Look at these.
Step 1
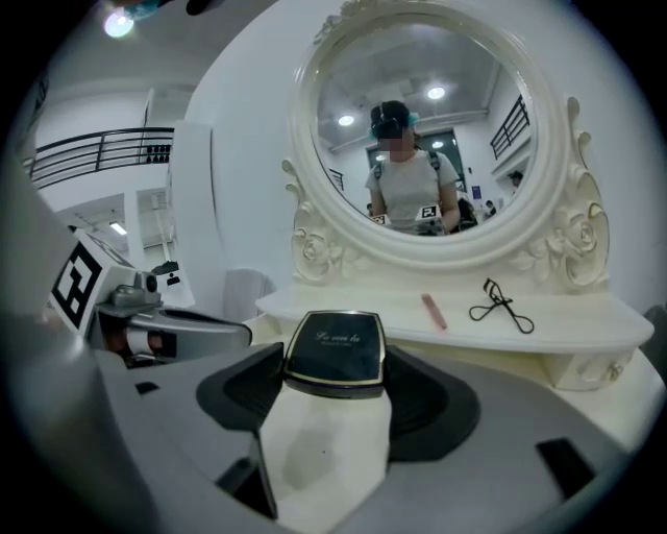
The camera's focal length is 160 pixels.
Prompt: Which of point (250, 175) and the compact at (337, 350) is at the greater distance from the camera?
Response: point (250, 175)

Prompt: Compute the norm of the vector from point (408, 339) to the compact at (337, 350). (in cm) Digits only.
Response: 11

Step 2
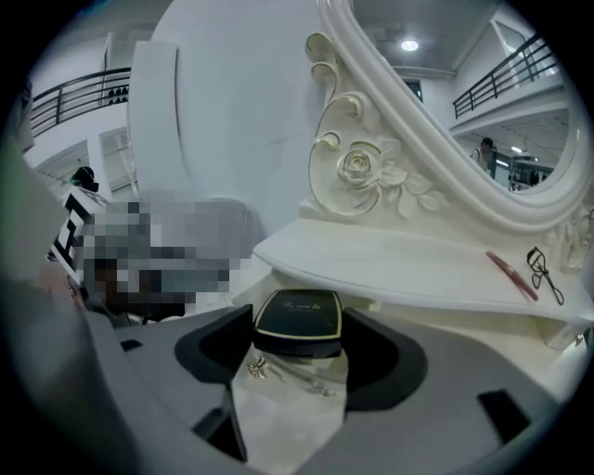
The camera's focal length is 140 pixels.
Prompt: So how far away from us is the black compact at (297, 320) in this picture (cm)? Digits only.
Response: 10

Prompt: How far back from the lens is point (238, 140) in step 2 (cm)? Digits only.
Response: 33

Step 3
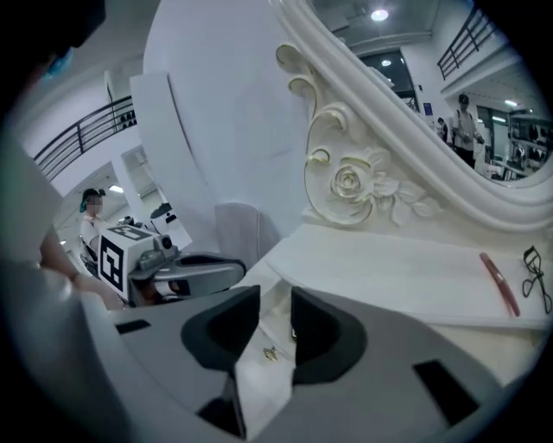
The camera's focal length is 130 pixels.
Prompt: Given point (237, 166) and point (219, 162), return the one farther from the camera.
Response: point (219, 162)

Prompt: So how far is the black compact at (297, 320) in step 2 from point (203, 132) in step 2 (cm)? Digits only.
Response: 65

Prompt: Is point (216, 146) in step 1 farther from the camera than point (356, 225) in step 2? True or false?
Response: true

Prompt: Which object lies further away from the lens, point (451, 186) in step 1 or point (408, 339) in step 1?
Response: point (451, 186) in step 1

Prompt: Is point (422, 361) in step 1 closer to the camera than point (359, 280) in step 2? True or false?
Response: true

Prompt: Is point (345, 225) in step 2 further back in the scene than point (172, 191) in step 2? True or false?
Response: false

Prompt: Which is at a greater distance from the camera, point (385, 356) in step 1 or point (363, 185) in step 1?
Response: point (363, 185) in step 1

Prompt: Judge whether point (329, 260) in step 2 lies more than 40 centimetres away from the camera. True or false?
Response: false

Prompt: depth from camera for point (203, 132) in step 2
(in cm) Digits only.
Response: 39

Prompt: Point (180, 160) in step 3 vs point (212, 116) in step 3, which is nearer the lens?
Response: point (212, 116) in step 3

